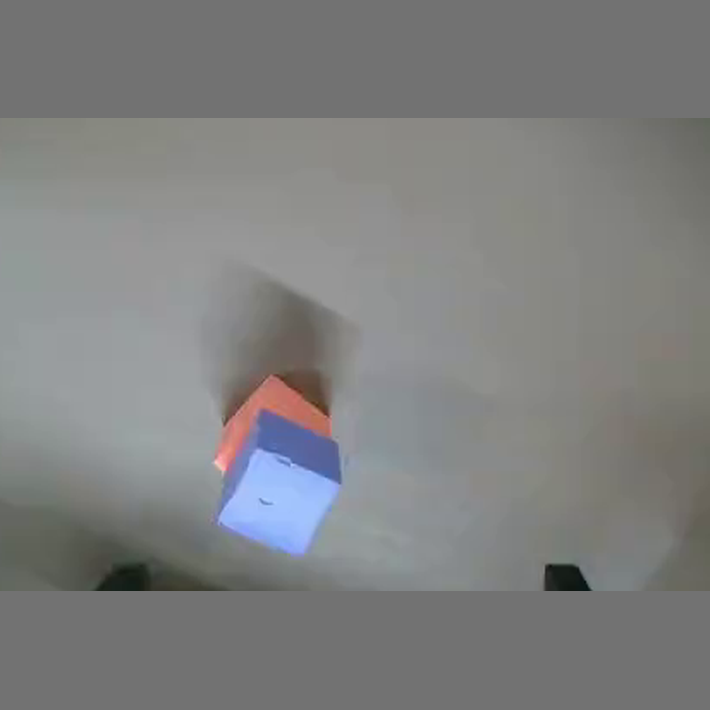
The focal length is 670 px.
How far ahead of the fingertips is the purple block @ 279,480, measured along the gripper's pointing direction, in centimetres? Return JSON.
{"answer_cm": 25}
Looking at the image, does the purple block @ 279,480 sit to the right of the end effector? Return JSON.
{"answer": false}
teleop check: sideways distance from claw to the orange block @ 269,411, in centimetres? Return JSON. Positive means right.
{"right_cm": -8}
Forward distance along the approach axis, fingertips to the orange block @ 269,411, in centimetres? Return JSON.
{"answer_cm": 30}
